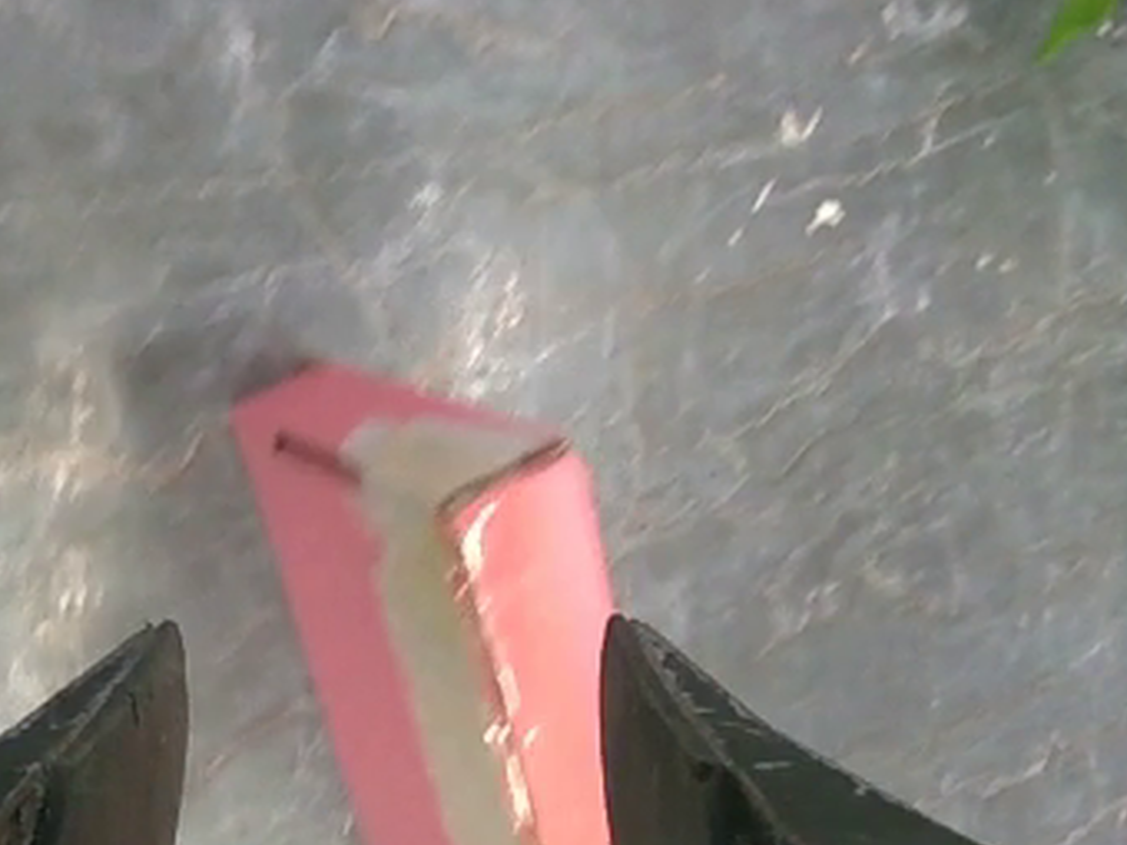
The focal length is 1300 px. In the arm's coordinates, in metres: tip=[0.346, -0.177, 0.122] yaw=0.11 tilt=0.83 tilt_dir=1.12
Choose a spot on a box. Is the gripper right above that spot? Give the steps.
Box: pixel (435, 538)
Spot straight below the gripper: (91, 499)
Gap right in the image ≈ 0.028 m
Gap up in the image ≈ 0.004 m
Image right, in the arm's axes = (cos(yaw), sin(yaw)) = (cos(0.11), sin(0.11)) = (0.994, 0.110)
Image up, in the arm's axes = (-sin(yaw), cos(yaw)) = (-0.110, 0.994)
Move = gap right × image right + gap up × image up = 0.028 × (0.994, 0.110) + 0.004 × (-0.110, 0.994) = (0.027, 0.007) m
New position = tip + move = (0.346, -0.177) + (0.027, 0.007) = (0.373, -0.170) m
Length of the move = √(0.027² + 0.007²) = 0.028 m
Lined up (within 0.02 m)? 0.028 ≥ 0.02, so no
